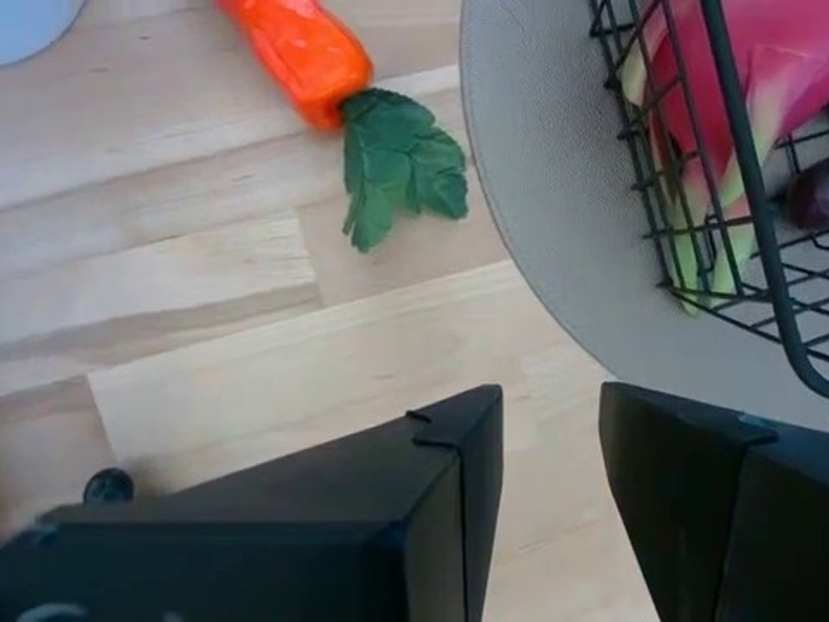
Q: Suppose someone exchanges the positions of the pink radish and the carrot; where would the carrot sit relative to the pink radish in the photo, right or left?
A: right
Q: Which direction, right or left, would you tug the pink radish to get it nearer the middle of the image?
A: left
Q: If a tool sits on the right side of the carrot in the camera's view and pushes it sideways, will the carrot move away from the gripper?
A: yes
